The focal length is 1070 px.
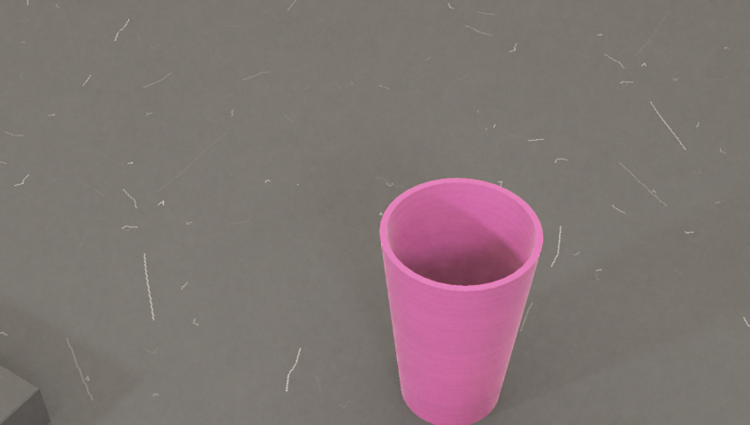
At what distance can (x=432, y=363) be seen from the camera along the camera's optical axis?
19.36 inches

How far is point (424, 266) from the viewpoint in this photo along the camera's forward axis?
523mm

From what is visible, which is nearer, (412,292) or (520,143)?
(412,292)

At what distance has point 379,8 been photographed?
0.811 metres

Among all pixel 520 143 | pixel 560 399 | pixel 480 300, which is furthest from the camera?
pixel 520 143

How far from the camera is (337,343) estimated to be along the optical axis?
568 millimetres

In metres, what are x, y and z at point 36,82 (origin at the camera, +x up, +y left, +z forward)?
(0.090, 0.234, 0.742)

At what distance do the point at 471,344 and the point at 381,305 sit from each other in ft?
0.388

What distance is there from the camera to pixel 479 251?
51.9 cm

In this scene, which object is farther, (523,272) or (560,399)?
(560,399)

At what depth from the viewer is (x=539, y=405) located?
539mm

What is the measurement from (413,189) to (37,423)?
0.216 metres

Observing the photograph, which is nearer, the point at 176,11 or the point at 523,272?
the point at 523,272

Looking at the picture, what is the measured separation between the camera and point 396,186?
2.169ft

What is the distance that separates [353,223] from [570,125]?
17.0 cm

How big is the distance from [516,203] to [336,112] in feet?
0.829

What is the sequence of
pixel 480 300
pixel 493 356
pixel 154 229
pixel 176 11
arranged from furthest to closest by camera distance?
pixel 176 11 → pixel 154 229 → pixel 493 356 → pixel 480 300

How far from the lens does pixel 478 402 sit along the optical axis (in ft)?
1.697

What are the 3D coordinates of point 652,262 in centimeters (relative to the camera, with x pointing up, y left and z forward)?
(-2.8, -15.8, 61.2)

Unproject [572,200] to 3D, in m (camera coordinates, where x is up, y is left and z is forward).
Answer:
(0.007, -0.120, 0.651)

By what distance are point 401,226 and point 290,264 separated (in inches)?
5.22

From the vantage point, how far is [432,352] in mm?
486

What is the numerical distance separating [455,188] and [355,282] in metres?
0.123
